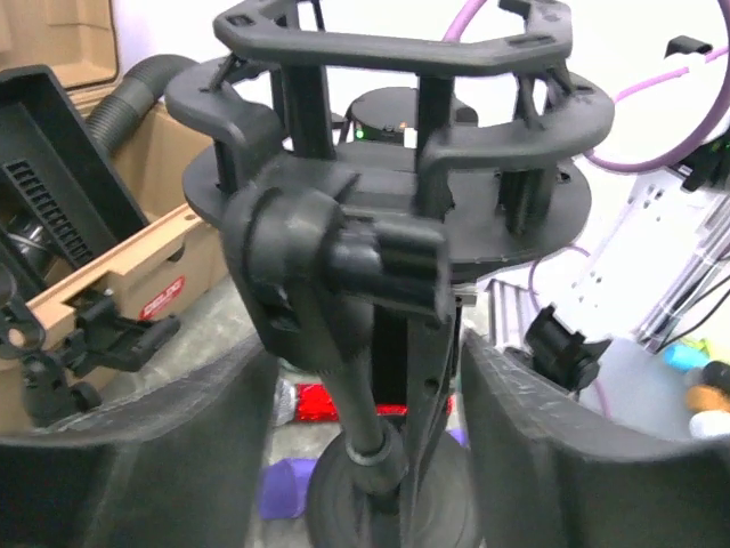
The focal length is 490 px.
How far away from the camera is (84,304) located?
1.224 feet

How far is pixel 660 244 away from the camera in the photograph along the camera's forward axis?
0.453 m

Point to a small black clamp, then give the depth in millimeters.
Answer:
(11,331), 283 millimeters

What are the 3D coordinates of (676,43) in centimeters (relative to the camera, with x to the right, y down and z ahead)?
(25.8, -19.0, 39.1)

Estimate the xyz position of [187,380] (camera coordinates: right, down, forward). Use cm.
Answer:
(-3.5, 2.1, 9.8)

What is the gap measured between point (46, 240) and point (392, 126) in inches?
16.47

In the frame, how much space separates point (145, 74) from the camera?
637 millimetres

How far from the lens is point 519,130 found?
10.3cm

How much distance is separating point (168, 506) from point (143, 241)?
0.384 metres

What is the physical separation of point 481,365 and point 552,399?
30 mm

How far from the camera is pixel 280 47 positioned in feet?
0.321

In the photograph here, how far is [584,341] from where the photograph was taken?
0.533m

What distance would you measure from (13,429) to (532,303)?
2.462ft

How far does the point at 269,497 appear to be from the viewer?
0.414 metres

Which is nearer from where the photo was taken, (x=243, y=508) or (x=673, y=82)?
(x=243, y=508)

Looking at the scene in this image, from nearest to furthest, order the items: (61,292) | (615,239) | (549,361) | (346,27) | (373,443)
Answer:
(373,443)
(61,292)
(615,239)
(549,361)
(346,27)

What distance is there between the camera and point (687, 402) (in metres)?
0.728

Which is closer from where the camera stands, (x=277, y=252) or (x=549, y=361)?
(x=277, y=252)
